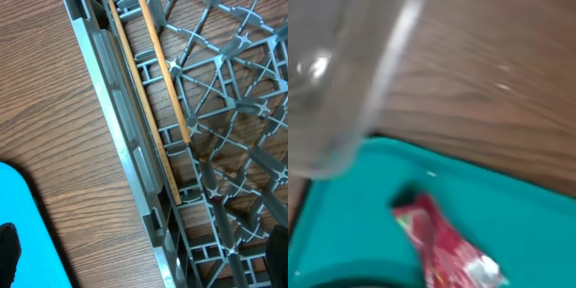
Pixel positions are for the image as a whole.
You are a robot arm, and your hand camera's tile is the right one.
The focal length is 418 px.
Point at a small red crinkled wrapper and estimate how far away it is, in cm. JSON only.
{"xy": [450, 260], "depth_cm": 33.7}
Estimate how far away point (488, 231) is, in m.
0.348
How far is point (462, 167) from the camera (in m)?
0.320
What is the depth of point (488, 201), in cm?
33.9
